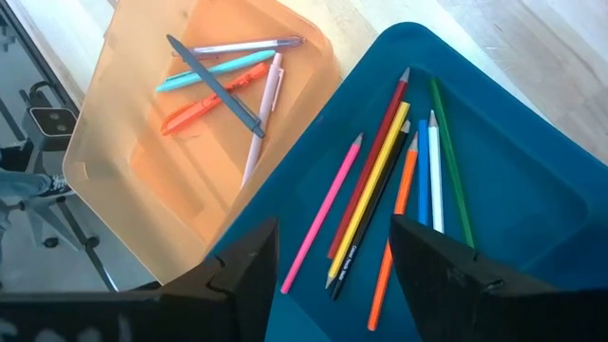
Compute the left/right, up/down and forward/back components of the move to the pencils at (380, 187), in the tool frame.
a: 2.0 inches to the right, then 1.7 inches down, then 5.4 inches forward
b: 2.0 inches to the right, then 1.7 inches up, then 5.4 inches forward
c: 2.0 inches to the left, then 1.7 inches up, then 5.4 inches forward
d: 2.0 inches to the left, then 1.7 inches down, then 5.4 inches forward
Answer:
a
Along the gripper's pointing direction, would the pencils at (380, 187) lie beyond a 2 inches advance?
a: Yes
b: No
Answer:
a
